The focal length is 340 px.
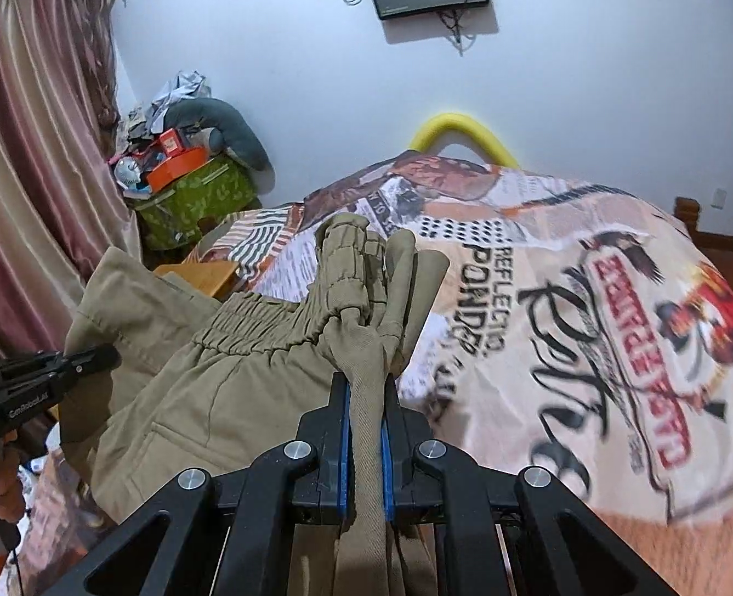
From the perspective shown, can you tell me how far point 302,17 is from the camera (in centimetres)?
98.3

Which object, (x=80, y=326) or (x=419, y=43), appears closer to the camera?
(x=80, y=326)

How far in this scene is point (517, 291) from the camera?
14.91 inches

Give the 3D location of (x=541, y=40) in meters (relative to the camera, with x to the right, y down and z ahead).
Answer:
(0.610, -0.886, 0.798)

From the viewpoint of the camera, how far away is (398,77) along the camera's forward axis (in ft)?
3.543

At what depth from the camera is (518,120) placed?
40.97 inches

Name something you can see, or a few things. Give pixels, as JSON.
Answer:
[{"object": "pants", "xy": [237, 376]}]

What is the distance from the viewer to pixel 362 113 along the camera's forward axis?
1.227m

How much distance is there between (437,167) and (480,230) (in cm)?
18.6

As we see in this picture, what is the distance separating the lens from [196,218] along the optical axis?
1280 mm

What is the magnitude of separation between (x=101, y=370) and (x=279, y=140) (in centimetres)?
145.3

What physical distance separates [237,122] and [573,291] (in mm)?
1472

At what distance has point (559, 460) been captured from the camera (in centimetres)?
20.7

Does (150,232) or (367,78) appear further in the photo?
(150,232)

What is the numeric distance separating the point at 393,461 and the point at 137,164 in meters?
1.886

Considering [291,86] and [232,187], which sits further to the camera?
[232,187]

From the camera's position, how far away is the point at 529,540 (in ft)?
0.166

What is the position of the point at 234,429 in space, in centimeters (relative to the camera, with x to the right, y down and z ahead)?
(-6.8, 6.8, 15.6)
